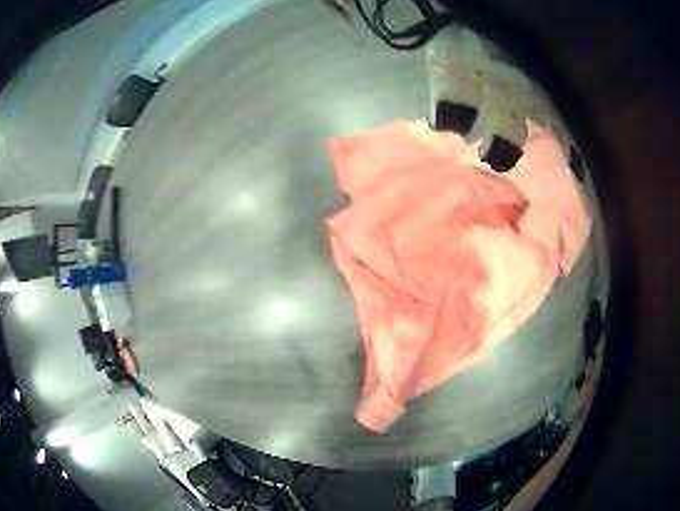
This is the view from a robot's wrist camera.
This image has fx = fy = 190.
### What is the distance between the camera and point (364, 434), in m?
0.225m

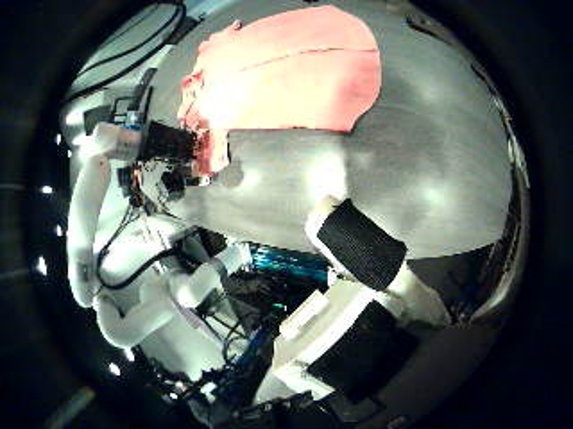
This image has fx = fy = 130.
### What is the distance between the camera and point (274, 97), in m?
0.239m

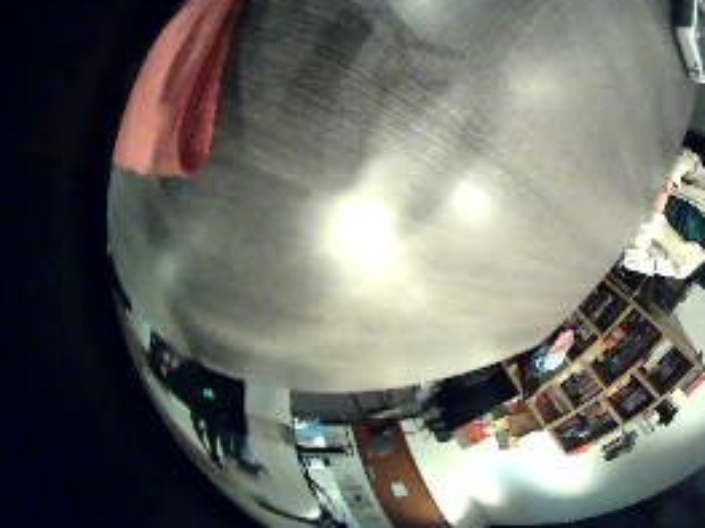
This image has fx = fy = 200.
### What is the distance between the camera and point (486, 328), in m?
0.219m

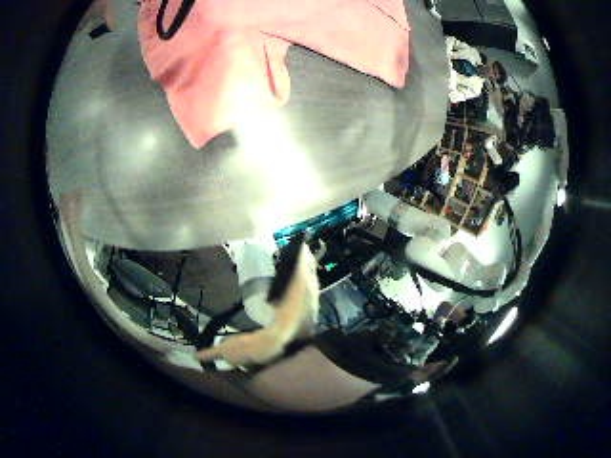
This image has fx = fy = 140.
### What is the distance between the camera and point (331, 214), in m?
0.464m

